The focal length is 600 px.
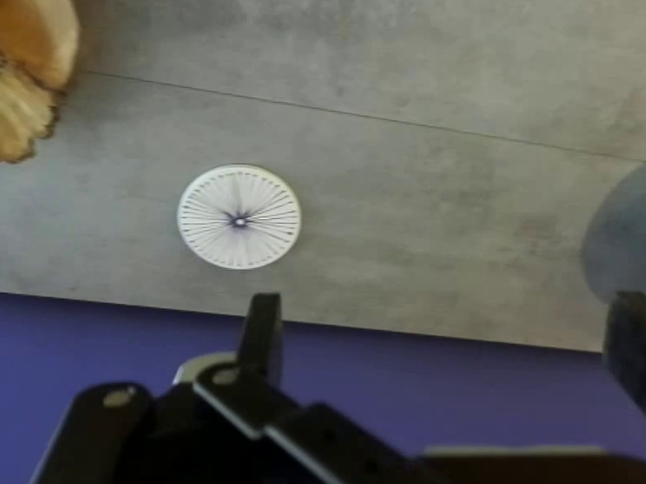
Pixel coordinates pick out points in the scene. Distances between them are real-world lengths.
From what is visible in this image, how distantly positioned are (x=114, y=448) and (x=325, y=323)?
522 millimetres

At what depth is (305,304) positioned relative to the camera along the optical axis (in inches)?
23.49

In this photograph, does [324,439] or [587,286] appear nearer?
[324,439]

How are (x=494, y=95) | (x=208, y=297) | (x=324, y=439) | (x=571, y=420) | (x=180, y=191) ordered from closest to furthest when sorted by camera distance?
(x=324, y=439)
(x=494, y=95)
(x=180, y=191)
(x=208, y=297)
(x=571, y=420)

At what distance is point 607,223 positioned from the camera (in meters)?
0.563

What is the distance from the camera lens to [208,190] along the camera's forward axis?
0.511 metres

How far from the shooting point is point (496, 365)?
66.0 cm

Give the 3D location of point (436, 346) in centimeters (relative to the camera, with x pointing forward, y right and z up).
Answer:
(66.6, 12.5, -11.5)

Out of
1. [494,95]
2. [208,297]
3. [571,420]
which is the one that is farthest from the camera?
[571,420]

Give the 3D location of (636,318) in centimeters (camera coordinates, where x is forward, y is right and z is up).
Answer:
(14.3, 7.4, -1.8)

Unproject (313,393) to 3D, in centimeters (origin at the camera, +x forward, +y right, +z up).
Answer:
(60.6, -1.0, -15.3)

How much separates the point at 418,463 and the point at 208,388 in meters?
0.044

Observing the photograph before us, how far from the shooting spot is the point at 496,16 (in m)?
0.448

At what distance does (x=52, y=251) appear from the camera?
0.544 m

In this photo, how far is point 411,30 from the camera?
451mm

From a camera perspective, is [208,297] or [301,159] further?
[208,297]

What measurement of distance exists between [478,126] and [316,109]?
135mm

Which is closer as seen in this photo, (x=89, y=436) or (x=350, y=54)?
(x=89, y=436)

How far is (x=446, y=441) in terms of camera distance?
0.597 m

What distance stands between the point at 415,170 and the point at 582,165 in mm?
147

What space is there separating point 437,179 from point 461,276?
0.115 meters

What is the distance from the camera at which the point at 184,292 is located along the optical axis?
0.580 m

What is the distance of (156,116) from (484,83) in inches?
10.23
